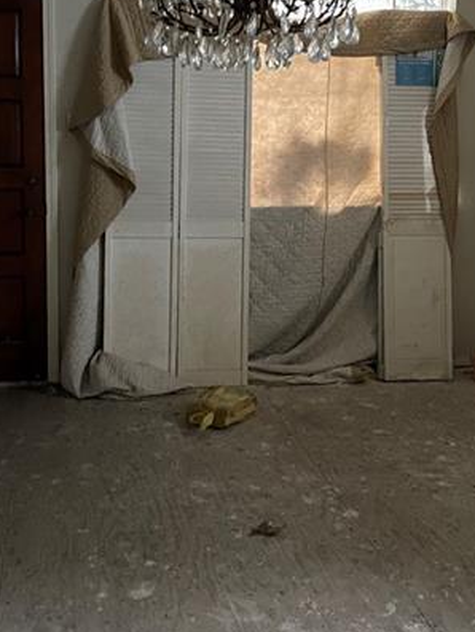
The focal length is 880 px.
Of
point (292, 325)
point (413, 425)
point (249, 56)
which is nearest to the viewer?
point (249, 56)

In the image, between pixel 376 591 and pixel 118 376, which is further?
pixel 118 376

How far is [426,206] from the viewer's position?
481 cm

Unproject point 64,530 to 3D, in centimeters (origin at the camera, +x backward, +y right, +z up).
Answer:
(-322, -61, -75)

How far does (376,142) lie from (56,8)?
1.86 meters

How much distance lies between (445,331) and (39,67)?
2.60 m

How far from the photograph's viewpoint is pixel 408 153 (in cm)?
474

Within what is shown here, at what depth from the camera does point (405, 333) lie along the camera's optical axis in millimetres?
4863

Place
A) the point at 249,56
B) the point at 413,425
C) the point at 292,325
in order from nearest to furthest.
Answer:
1. the point at 249,56
2. the point at 413,425
3. the point at 292,325

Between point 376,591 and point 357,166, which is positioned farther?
point 357,166

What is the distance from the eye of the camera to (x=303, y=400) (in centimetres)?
456

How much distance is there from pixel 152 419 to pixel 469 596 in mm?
1889

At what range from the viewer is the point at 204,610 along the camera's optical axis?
9.10ft

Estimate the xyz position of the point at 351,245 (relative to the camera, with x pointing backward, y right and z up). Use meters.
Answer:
(-4.89, 0.64, 0.39)

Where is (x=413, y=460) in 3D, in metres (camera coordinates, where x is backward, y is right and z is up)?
(-3.83, 0.75, -0.61)

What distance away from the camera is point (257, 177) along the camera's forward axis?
474cm

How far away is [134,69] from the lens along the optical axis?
4.36 meters

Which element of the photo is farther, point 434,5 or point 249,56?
point 434,5

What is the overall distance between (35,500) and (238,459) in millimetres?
867

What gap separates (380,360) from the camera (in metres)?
4.90

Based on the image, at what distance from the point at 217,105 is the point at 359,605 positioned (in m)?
2.65

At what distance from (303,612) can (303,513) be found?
0.63 metres

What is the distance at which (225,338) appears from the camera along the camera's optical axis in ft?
15.5
